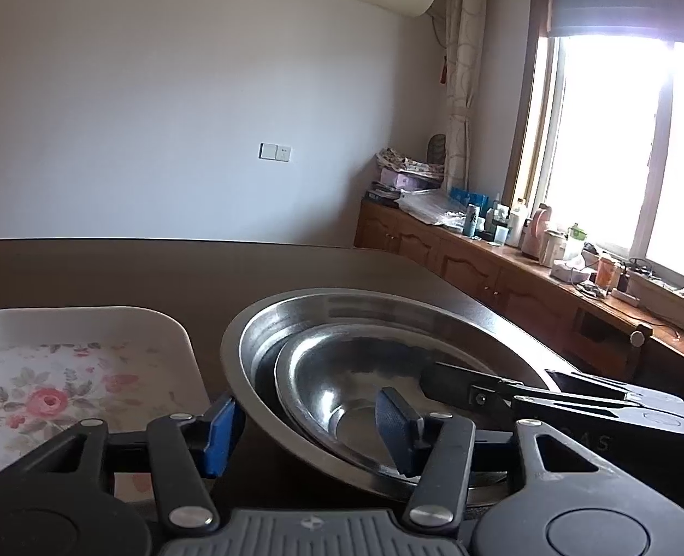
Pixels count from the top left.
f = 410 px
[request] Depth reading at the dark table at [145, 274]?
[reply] 0.36m
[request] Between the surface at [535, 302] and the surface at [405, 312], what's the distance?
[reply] 1.27m
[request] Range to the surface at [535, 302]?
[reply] 1.33m
